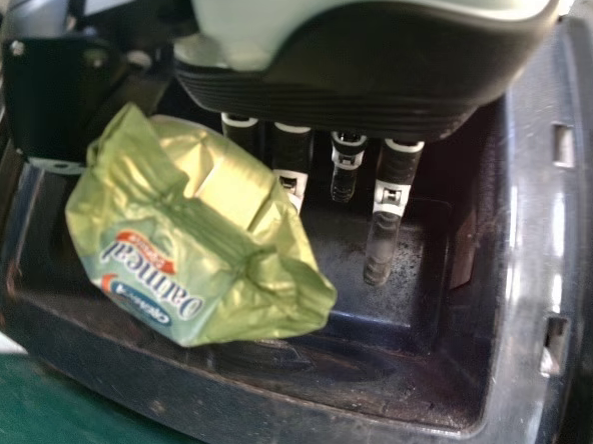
Which one is deeper in the image, the spot at pixel [341, 225] or the spot at pixel [118, 397]?
spot at pixel [341, 225]
What distance is the spot at pixel [442, 213] from the camera at, in millimetres? Digits only.
411
is the camera less than 700 mm away from the spot at pixel [423, 265]
yep
between the spot at pixel [425, 395] and the spot at pixel [334, 406] which is further from camera
spot at pixel [425, 395]
distance from camera to the spot at pixel [171, 375], in millimetres? Digits only.
171
